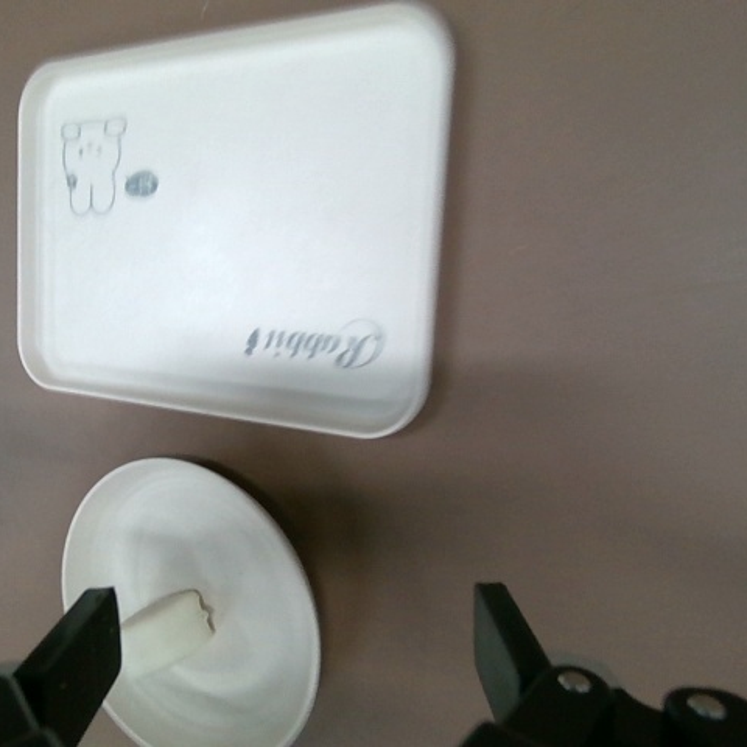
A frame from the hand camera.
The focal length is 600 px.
Q: Left or right: which way must the jaws travel to line up with the plate at pixel <165, 528>?
A: left
Q: How far does the hand need to go straight ahead to be even with the plate at pixel <165, 528>?
A: 8.4 in
